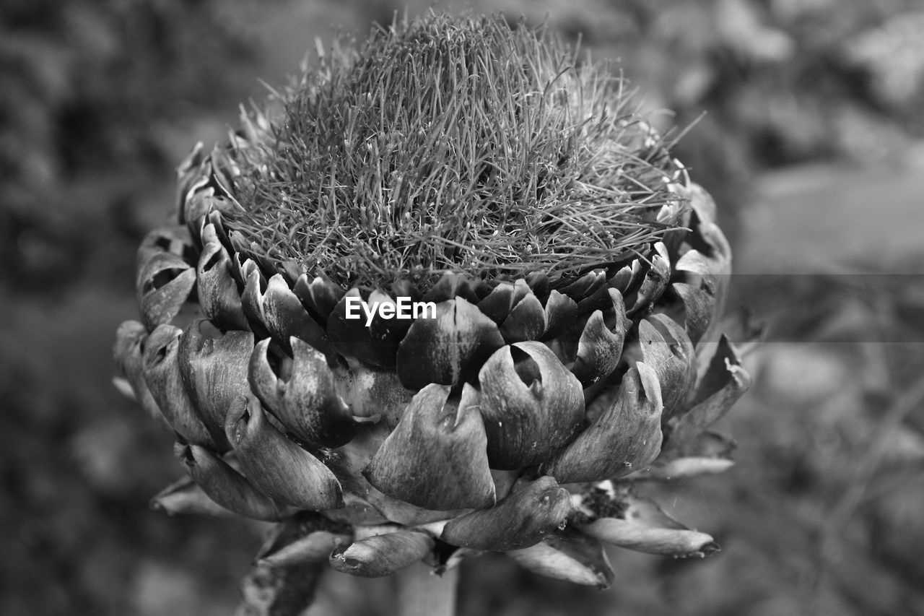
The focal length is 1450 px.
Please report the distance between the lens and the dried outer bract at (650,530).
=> 24.5 cm
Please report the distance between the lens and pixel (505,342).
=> 23.3 cm
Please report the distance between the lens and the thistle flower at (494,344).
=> 23.1 cm
